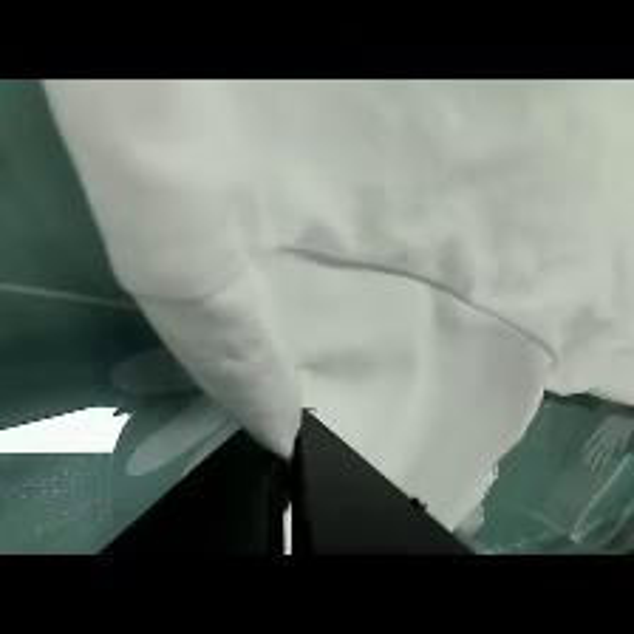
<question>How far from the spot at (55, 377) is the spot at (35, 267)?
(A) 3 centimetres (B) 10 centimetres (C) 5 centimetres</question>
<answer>A</answer>
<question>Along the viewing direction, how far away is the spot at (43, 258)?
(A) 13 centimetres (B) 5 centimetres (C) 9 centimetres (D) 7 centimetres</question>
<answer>A</answer>
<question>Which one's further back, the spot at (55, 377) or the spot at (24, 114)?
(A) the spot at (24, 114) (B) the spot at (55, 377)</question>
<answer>B</answer>
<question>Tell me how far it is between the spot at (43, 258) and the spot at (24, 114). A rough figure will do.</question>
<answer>3 centimetres</answer>
